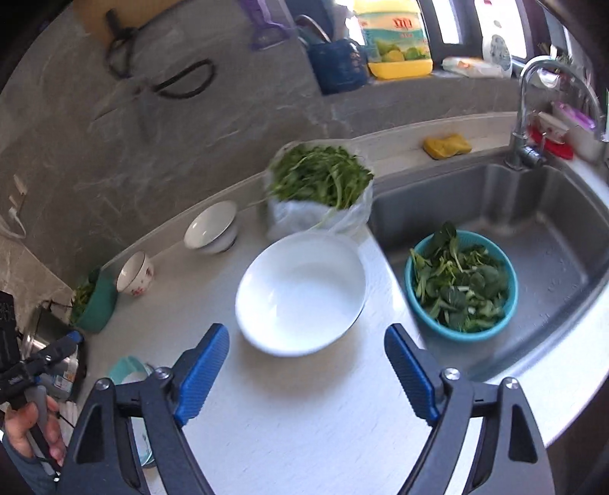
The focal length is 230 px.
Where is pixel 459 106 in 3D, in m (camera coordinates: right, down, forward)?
(0.387, -0.386, 0.386)

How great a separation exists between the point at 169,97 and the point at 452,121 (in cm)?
62.6

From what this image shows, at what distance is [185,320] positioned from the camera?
36.1 centimetres

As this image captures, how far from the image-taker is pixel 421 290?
0.41m

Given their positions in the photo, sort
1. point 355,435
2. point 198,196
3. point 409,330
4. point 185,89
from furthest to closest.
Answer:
point 198,196 > point 185,89 > point 409,330 > point 355,435

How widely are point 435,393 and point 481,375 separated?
408 mm

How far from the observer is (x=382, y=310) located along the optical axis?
26.7 centimetres

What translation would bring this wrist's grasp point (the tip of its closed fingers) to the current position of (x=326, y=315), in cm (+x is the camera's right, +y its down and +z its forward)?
(2.5, 3.1, 15.8)

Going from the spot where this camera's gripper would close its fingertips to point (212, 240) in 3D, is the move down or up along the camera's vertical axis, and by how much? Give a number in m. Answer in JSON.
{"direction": "up", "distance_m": 0.071}

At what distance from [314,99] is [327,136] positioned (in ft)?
0.28

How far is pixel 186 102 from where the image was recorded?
1.016 feet

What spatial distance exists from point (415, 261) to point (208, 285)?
1.317 ft

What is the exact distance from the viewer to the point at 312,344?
0.27 metres

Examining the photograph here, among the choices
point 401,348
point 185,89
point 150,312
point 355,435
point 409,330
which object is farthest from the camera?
point 150,312

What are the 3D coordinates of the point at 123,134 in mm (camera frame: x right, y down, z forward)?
(-364, -255, 306)

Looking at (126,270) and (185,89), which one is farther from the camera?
(126,270)

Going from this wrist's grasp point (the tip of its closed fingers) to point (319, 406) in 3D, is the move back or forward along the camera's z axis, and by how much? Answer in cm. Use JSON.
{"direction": "forward", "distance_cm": 9.1}

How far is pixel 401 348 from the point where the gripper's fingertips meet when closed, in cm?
5.7

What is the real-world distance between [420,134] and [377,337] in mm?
456

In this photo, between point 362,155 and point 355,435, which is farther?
point 362,155

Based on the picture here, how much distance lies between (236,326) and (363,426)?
220 millimetres

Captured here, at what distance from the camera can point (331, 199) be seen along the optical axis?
1.088 ft

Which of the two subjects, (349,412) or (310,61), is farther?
(310,61)

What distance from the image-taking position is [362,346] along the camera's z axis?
0.815 feet

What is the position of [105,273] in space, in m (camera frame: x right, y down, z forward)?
(-0.631, 0.040, 0.535)

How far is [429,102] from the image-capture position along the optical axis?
381 mm

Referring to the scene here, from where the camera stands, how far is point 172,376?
0.226 ft
